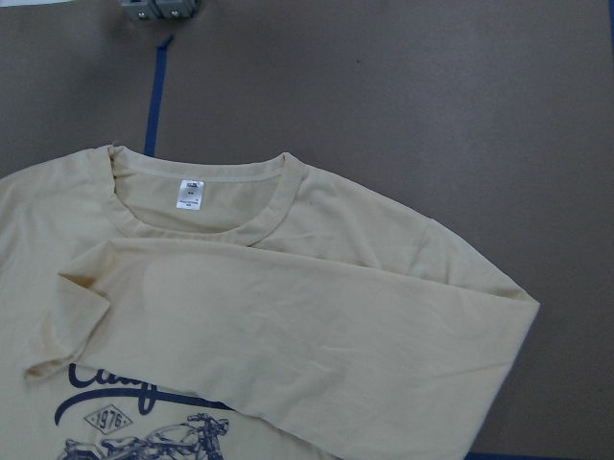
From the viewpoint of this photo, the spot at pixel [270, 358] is 345 millimeters away.
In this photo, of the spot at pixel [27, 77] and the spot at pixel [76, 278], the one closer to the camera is the spot at pixel [76, 278].
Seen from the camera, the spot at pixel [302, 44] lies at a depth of 406 millimeters.
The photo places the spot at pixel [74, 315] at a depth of 364 millimeters.
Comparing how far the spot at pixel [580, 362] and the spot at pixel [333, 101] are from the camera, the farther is the spot at pixel [333, 101].
